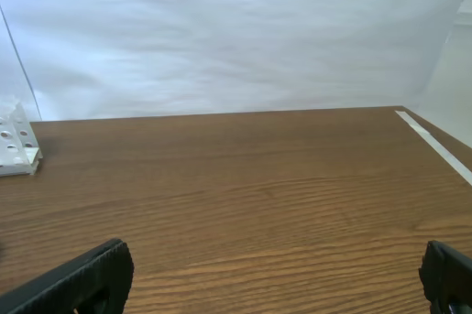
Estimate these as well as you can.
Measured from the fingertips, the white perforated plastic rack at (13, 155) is 442 mm away.
